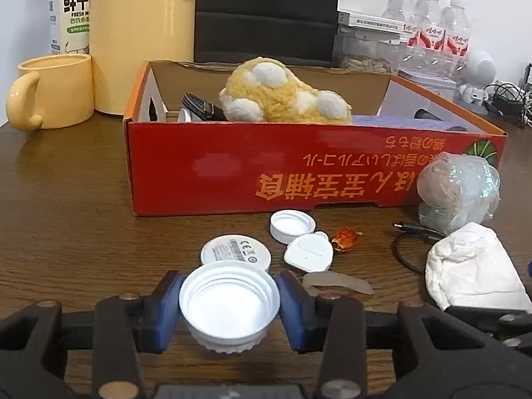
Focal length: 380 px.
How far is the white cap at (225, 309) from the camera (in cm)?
14.7
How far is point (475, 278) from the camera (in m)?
0.20
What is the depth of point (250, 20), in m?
0.55
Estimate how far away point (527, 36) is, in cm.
65.4
